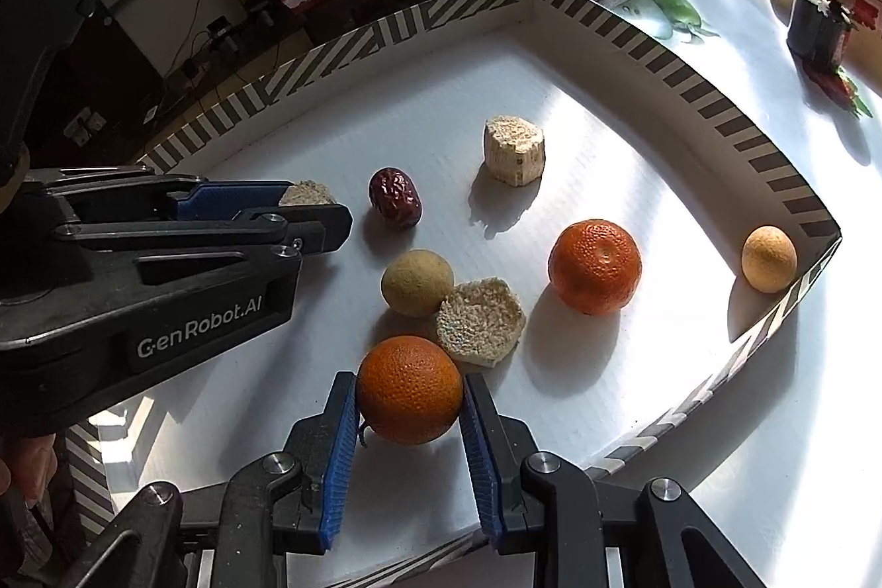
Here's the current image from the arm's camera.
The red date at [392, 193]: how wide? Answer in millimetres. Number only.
18
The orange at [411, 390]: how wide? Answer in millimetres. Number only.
30
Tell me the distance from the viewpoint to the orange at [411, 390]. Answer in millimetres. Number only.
106
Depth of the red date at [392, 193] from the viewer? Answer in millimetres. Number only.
162
